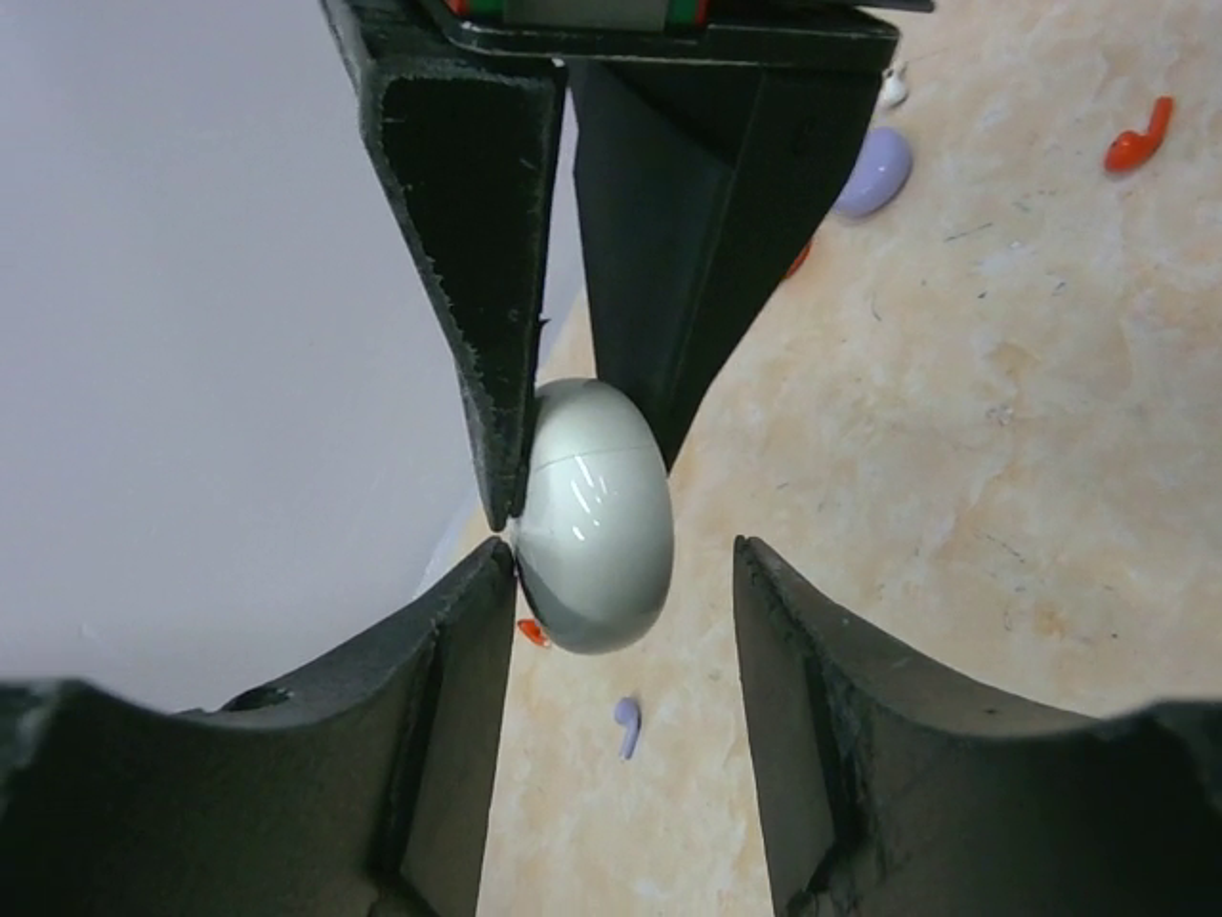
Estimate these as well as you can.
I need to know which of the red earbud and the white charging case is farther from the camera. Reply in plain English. Out of the red earbud and the white charging case, the one further from the camera is the red earbud.
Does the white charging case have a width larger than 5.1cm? Nope.
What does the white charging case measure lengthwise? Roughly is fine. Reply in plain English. Taking its longest dimension, the white charging case measures about 5cm.
